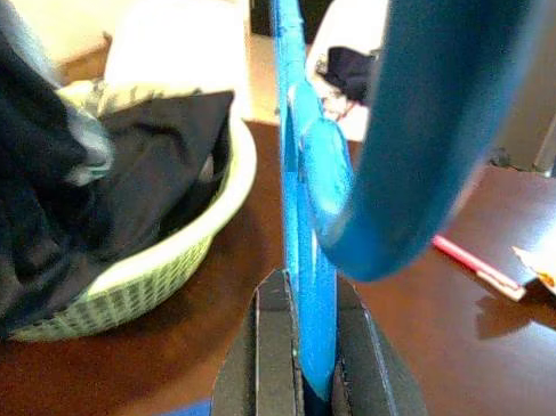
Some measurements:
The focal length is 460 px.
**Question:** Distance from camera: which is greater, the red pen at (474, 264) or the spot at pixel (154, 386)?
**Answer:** red pen at (474, 264)

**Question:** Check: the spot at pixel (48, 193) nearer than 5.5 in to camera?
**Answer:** No

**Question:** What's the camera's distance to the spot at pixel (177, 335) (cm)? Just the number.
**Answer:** 30.7

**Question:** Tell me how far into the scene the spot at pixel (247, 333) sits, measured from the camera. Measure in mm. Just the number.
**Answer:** 81

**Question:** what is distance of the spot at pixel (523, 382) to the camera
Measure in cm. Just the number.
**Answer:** 27.8

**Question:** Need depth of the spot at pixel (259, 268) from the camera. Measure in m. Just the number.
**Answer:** 0.363

